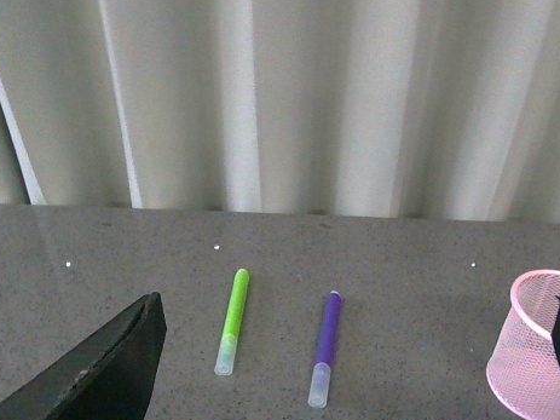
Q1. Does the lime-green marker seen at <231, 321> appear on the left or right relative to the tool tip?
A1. Left.

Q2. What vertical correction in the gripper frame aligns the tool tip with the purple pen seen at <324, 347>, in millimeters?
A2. Down: 265 mm.

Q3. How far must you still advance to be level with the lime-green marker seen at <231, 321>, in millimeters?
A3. 275 mm.

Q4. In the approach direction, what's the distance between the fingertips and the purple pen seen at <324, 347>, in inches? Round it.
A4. 10 in.

